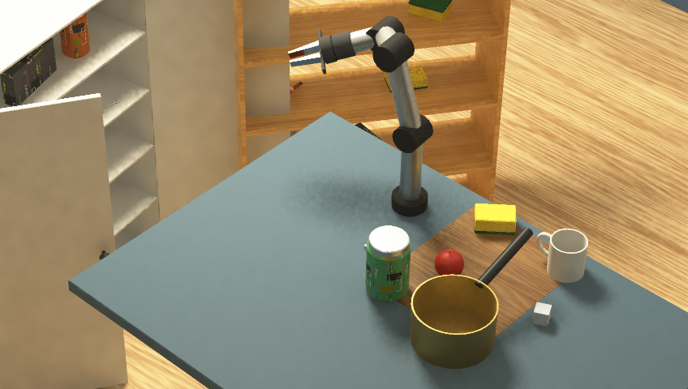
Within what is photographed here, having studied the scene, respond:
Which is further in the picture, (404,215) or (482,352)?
(404,215)

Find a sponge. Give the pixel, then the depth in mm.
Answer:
[495,219], 3661 mm

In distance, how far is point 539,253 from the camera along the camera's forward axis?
3636 mm

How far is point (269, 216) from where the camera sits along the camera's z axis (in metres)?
3.716

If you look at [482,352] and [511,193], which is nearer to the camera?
[482,352]

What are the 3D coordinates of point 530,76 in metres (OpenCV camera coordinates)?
(0.590, -0.374, 5.518)

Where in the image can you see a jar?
[388,263]

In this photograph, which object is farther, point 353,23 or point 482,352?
point 353,23

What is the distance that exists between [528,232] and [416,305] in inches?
10.91

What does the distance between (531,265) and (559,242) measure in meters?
0.074

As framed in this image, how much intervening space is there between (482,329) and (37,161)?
1.187m

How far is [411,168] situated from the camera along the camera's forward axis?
365.3 centimetres

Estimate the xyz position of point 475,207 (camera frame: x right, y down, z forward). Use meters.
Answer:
(0.279, 0.028, 3.689)

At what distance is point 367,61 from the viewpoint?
5.568 metres

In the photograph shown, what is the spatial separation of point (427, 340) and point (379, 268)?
0.195 metres

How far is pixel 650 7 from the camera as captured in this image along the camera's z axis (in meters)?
5.829

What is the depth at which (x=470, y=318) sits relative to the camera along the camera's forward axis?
3476mm

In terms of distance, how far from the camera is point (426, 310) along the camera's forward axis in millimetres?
3474

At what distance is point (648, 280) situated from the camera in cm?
478.9
